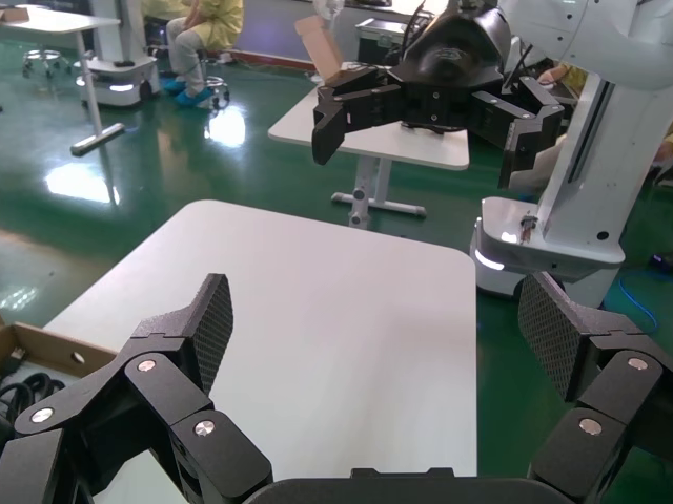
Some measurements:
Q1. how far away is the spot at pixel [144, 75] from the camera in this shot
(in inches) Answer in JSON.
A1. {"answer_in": 149.7}

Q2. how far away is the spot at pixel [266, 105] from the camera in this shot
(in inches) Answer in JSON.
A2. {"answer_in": 168.7}

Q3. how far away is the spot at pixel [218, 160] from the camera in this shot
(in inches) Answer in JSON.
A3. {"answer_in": 123.4}

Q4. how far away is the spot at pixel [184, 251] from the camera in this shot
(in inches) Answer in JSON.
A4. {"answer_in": 32.6}

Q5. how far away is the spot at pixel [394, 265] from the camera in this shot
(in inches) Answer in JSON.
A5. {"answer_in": 33.3}

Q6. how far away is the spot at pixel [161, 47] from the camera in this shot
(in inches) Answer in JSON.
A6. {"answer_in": 165.3}

